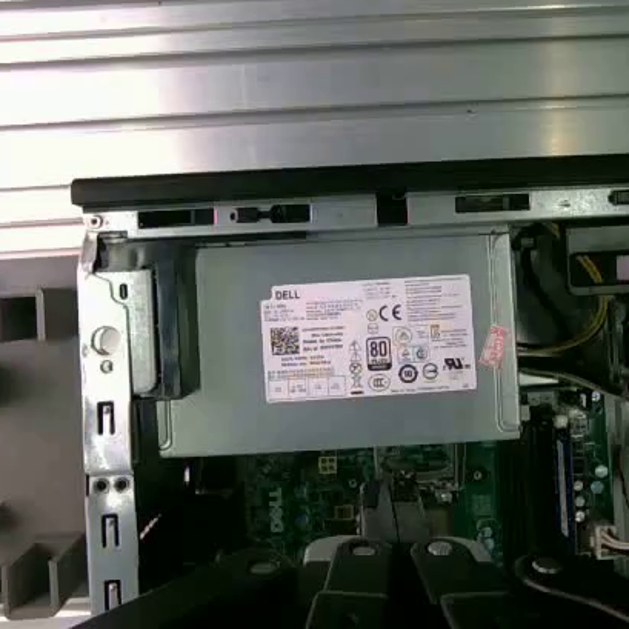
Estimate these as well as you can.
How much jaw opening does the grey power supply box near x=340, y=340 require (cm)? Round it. 8 centimeters
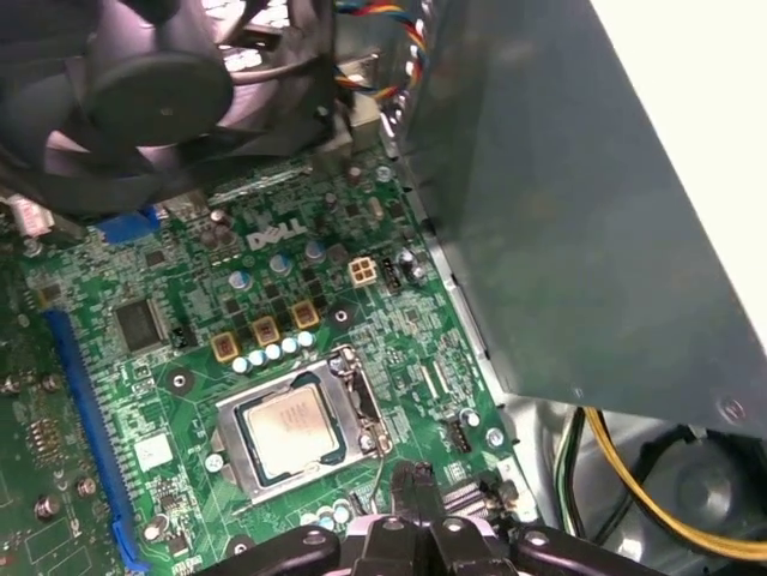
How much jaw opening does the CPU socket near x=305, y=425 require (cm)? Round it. 5 centimeters
